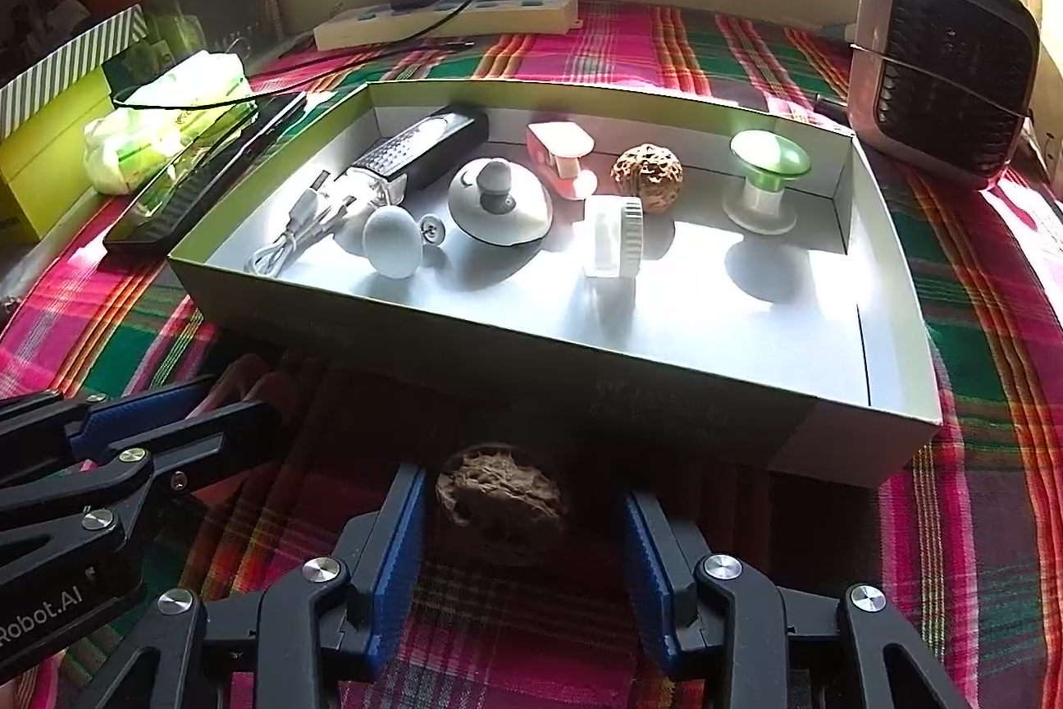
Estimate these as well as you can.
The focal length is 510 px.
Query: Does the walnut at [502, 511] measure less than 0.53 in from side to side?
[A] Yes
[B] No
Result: [B] No
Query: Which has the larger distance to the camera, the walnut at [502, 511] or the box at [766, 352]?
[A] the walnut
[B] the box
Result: [B] the box
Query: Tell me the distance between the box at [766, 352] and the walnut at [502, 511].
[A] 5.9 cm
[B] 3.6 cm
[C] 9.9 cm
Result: [C] 9.9 cm
